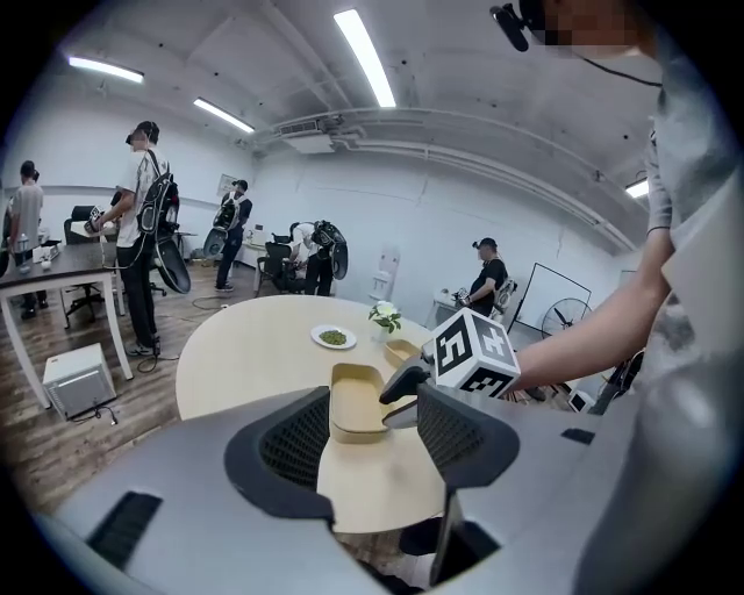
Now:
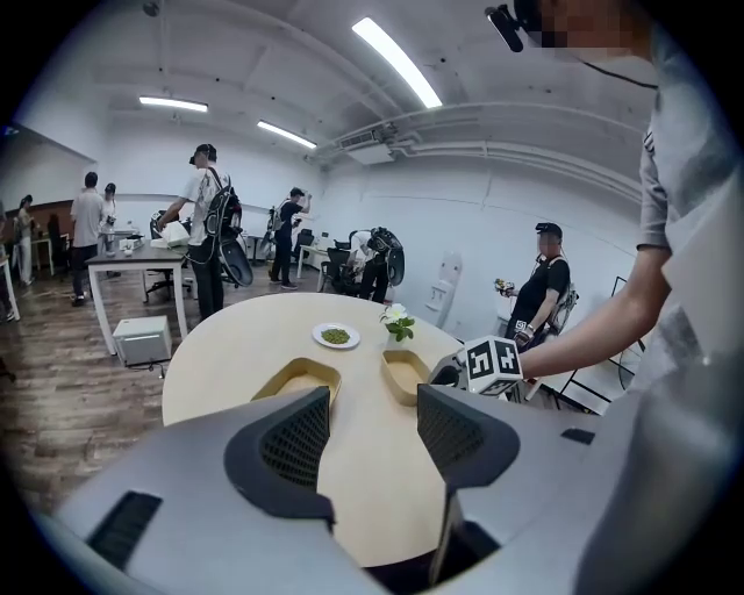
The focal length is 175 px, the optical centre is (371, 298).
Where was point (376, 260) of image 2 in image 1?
[320, 255]
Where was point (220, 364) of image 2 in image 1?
[244, 396]
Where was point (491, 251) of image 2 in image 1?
[426, 244]
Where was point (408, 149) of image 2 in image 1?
[351, 142]
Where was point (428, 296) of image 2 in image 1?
[370, 287]
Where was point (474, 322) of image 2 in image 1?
[414, 307]
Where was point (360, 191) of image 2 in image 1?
[297, 181]
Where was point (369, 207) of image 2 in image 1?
[305, 198]
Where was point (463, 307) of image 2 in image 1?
[403, 295]
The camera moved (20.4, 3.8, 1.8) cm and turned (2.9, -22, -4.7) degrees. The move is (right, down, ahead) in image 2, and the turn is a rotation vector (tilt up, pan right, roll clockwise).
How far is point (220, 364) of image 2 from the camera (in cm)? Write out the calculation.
Same point in image 1: (244, 396)
Lens distortion: too large to triangulate
Estimated depth ≈ 31.5 cm
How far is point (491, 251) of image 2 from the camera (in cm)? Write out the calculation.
Same point in image 1: (426, 244)
Lens distortion: too large to triangulate
Estimated depth ≈ 221.2 cm
